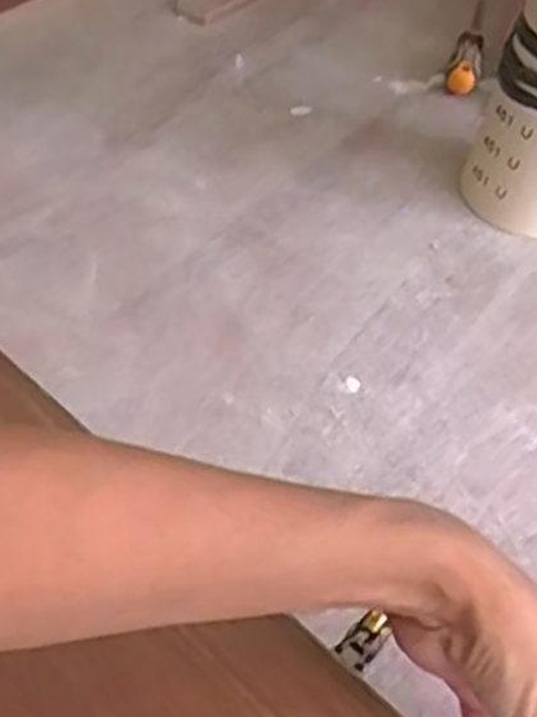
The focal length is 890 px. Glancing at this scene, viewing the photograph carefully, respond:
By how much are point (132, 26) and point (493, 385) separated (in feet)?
1.67

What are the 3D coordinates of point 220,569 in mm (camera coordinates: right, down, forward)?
(-17, 73, 319)

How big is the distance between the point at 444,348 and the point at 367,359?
0.194ft

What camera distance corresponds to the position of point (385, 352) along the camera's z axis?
25.16 inches

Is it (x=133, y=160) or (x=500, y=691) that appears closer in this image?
(x=500, y=691)

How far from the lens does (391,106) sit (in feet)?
2.73

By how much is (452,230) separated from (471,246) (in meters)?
0.02

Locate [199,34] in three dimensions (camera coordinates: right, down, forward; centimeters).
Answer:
(-6.9, -32.7, 87.1)

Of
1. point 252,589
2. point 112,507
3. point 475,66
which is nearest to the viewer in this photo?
point 112,507

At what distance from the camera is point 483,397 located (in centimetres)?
62.4

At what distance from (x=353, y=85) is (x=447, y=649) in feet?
1.97

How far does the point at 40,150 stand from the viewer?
2.347ft

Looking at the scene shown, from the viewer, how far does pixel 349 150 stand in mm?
790

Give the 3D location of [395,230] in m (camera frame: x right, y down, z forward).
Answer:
(0.102, -0.104, 0.723)

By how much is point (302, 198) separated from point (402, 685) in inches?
15.43

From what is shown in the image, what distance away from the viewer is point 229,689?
41.0 cm

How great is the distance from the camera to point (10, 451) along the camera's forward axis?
274 millimetres

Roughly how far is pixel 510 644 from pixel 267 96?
58.5cm

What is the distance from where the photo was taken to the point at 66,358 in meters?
0.59

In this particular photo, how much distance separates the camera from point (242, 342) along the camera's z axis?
62.8cm

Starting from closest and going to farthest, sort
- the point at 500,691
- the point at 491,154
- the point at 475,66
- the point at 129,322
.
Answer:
the point at 500,691, the point at 129,322, the point at 491,154, the point at 475,66

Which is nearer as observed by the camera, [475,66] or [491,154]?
[491,154]

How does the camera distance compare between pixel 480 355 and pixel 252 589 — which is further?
pixel 480 355
